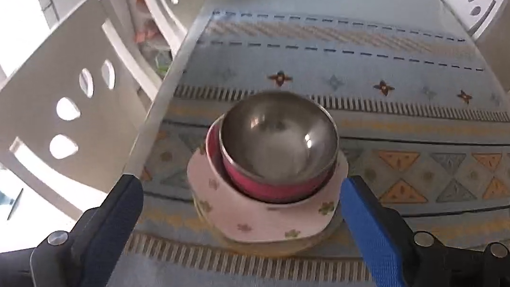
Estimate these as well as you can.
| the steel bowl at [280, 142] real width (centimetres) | 11 |
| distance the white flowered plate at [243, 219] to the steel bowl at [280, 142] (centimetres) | 10 |
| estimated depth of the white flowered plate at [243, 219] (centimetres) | 32 |
